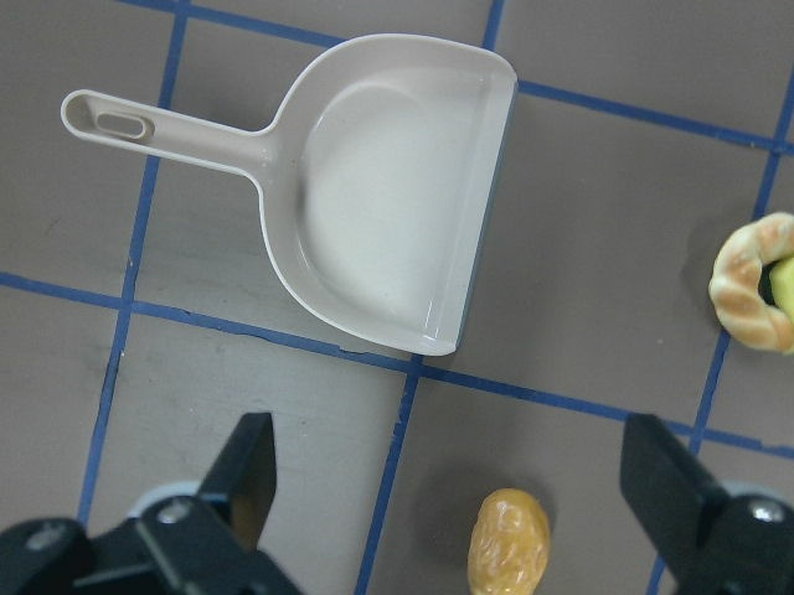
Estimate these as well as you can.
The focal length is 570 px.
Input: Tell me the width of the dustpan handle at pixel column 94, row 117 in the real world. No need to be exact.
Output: roughly 4 cm
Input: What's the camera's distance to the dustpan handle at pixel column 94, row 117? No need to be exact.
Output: roughly 45 cm
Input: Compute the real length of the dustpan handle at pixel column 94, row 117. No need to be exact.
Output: roughly 16 cm
